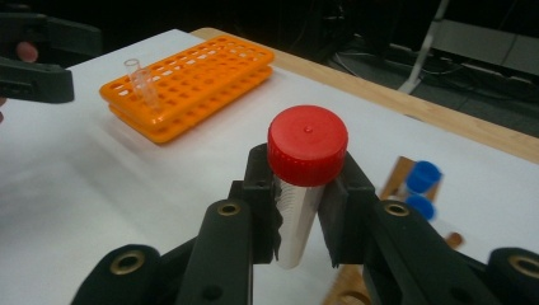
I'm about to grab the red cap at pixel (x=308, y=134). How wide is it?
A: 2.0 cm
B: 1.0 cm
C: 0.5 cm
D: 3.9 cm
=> A
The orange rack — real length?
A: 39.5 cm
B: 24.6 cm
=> B
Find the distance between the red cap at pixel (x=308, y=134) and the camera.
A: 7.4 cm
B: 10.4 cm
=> A
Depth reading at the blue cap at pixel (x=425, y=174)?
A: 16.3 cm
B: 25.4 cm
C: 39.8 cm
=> A
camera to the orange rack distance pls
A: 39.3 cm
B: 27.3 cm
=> A
